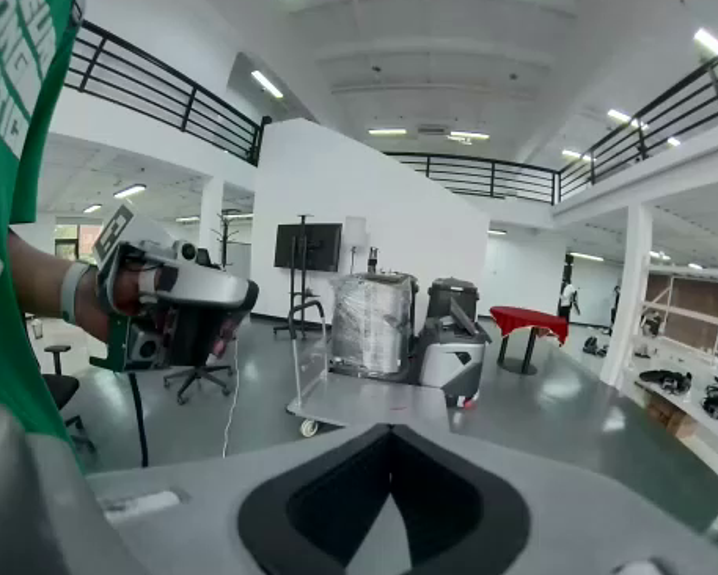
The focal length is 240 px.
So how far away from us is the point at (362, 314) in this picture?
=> About 2.0 m.
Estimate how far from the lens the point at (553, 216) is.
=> 3.9 m, roughly.
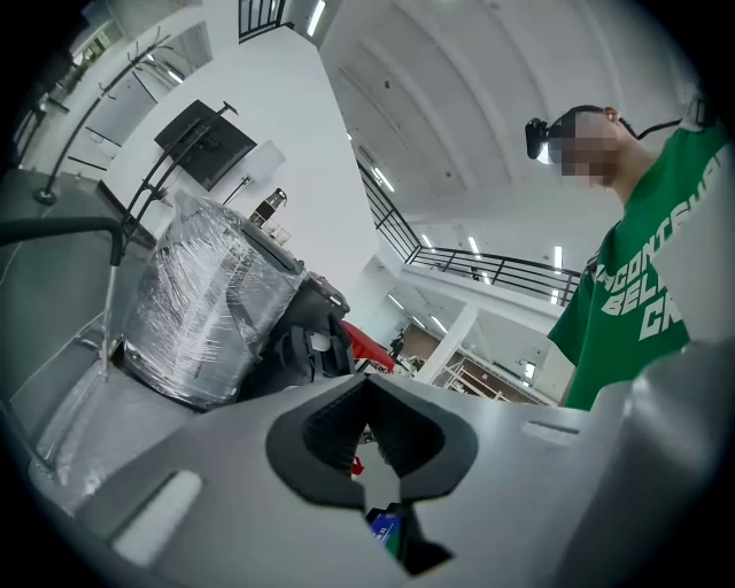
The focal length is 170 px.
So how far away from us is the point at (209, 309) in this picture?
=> About 0.6 m.
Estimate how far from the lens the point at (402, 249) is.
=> 5.1 m, roughly.
